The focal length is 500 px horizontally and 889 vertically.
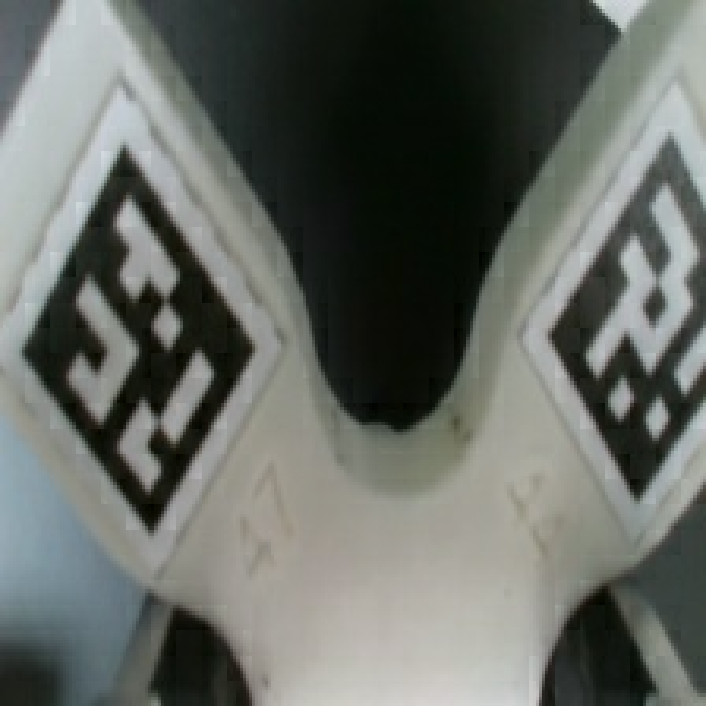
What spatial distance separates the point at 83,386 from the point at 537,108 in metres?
0.082

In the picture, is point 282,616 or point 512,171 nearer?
point 282,616

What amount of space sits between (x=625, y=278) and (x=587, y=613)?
0.027 m

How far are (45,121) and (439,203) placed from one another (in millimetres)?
67

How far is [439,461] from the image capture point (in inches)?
2.63

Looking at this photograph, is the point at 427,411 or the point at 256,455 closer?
the point at 256,455

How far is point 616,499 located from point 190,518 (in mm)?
55

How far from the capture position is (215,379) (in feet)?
0.204

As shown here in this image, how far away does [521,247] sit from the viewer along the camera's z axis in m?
0.064

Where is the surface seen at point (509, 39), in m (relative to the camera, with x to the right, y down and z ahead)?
(0.029, -0.033, 0.094)

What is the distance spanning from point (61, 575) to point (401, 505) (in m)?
0.084

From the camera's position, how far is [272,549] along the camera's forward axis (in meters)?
0.064

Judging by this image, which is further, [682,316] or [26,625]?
[26,625]

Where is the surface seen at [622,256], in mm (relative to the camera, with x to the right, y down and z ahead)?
(32, -6, 61)

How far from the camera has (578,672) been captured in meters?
0.070

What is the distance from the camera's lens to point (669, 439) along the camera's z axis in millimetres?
66

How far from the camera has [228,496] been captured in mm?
63

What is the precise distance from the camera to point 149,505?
63 mm

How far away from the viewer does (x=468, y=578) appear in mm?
66

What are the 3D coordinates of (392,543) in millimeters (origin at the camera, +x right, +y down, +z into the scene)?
(4, 14, 64)

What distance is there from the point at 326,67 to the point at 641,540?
0.068 m
